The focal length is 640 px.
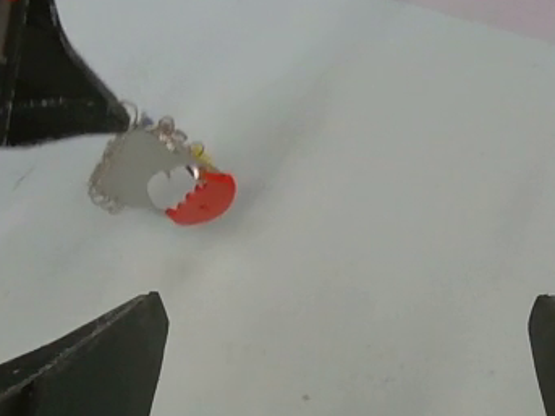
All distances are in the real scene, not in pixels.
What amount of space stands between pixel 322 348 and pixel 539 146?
0.275 meters

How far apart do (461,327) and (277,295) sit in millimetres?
142

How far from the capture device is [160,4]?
753mm

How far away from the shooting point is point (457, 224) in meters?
0.510

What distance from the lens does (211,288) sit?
503mm

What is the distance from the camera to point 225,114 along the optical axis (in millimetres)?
627

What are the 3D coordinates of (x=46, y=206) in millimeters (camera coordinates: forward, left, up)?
(578, 200, 1)

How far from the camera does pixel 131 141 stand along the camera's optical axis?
1.340 feet

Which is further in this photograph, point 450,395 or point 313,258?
point 313,258

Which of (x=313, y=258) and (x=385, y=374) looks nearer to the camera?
(x=385, y=374)

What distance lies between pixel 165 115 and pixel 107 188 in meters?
0.209

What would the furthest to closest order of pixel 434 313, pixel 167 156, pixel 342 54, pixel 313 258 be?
pixel 342 54 > pixel 313 258 > pixel 434 313 > pixel 167 156

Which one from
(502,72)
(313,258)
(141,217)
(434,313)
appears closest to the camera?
(434,313)

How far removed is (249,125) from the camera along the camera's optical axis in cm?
61.4

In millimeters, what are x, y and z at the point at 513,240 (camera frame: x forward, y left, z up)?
(494, -191, -26)

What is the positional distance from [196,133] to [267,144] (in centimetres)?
7.1

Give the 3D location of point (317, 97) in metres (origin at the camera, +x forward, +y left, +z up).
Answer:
(0.628, -0.041, 0.108)

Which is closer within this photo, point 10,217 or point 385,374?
point 385,374

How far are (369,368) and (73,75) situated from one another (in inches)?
10.51

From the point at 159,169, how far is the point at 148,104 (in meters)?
0.247

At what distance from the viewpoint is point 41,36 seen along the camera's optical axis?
328 mm

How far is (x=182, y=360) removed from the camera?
0.465m

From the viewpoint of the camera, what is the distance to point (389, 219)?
522 millimetres
